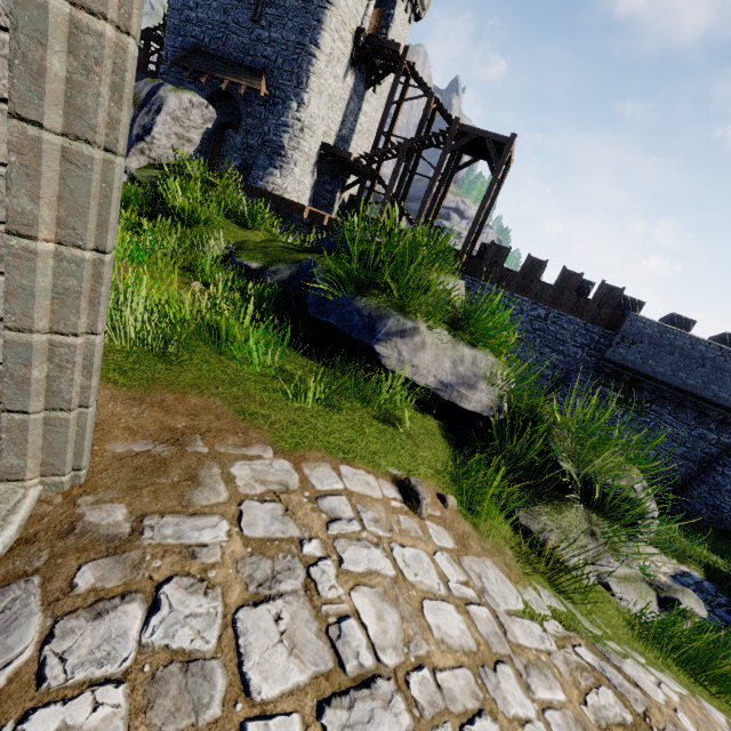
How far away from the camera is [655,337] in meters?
18.4

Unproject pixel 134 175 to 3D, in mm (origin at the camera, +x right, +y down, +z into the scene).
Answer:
(-5933, -4878, 9375)

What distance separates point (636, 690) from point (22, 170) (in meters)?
3.95

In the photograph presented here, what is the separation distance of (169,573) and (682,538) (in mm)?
17941

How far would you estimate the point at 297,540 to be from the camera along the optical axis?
1.92m

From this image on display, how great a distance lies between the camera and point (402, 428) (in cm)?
381

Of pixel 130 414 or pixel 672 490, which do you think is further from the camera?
pixel 672 490

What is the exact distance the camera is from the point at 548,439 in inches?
160

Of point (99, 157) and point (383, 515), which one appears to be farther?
point (383, 515)

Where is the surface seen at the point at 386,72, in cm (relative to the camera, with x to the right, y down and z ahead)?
(129, -1786, 2228)

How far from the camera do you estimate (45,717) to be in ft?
3.49

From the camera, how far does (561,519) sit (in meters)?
3.77

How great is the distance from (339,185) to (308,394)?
25281 millimetres

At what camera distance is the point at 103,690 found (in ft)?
3.76

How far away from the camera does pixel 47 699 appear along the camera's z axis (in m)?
1.10

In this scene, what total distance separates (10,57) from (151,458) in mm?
1746

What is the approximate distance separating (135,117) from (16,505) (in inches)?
463

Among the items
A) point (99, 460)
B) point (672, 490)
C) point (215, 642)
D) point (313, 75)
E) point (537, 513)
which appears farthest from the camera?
point (672, 490)

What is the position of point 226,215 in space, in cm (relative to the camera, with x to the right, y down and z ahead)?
(-361, -390, 950)

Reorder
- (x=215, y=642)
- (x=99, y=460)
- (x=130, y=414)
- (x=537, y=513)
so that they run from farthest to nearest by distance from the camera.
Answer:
(x=537, y=513) → (x=130, y=414) → (x=99, y=460) → (x=215, y=642)

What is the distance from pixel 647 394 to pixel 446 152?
54.5ft

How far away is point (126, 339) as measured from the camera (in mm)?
3102

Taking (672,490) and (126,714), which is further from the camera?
(672,490)
